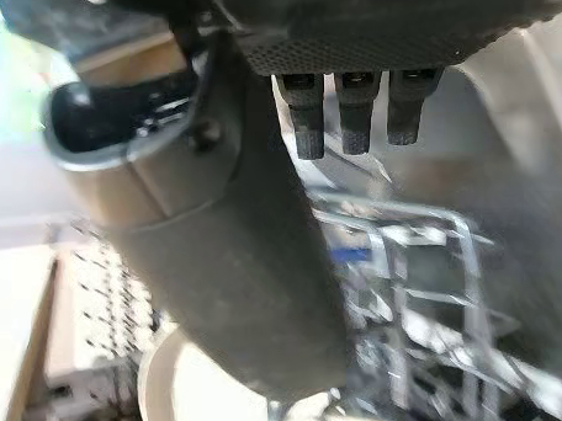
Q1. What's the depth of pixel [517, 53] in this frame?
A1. 166 mm

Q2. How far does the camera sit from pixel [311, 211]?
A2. 73 mm

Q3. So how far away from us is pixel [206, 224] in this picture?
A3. 57 mm

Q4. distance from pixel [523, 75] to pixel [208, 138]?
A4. 184 mm

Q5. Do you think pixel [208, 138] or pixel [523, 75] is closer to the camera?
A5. pixel [208, 138]

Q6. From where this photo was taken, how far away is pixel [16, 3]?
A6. 48 mm

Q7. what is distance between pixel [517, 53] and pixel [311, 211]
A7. 159 mm

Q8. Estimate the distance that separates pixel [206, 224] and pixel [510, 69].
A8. 183 mm

